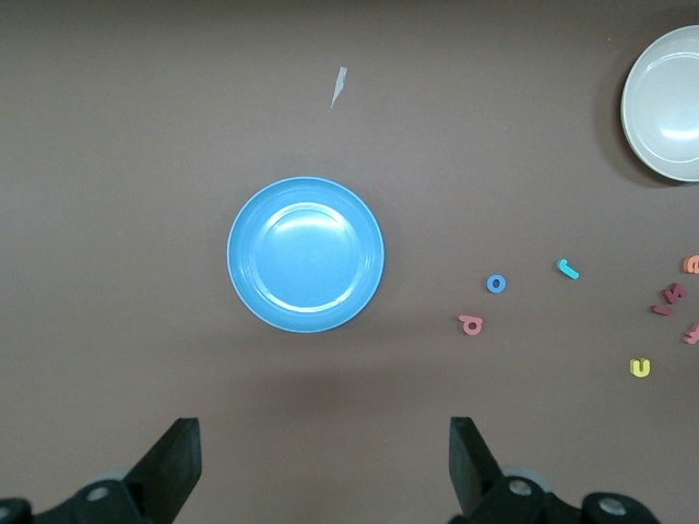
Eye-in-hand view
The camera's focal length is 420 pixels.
### The spot at pixel column 167, row 92 — depth?
1. 87.9 cm 2. 53.8 cm
2. 53.8 cm

### The spot at pixel column 194, row 402 — depth?
1. 491.9 cm 2. 116.1 cm 3. 239.0 cm 4. 56.4 cm
4. 56.4 cm

### The spot at pixel column 192, row 263 — depth?
1. 36.0 cm 2. 85.0 cm 3. 55.3 cm 4. 23.4 cm
3. 55.3 cm

### The spot at pixel column 199, row 318 — depth?
1. 55.8 cm 2. 39.5 cm 3. 78.7 cm 4. 111.0 cm
1. 55.8 cm

### The spot at pixel column 571, row 472 — depth?
1. 125.3 cm 2. 59.2 cm
2. 59.2 cm

